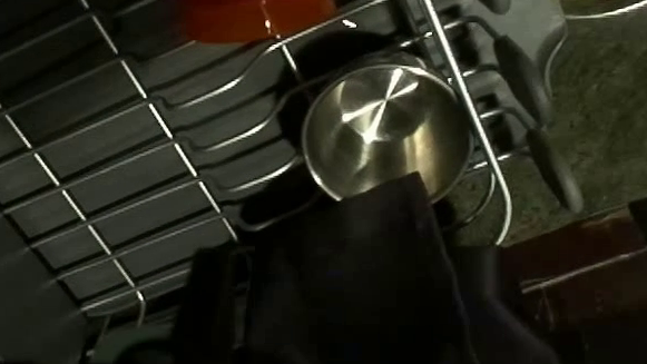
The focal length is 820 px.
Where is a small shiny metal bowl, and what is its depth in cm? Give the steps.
Position in the image: (386, 131)
Edge pixels: (303, 126), (470, 126)
Span in pixels = 470 - 303 = 167 px
Actual span ≈ 9.0 cm
Distance from the camera = focal length × actual span / span in pixels = 820 × 9.0 / 167 = 44.2 cm
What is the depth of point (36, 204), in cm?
54.6
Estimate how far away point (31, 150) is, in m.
0.524
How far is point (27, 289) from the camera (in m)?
0.535
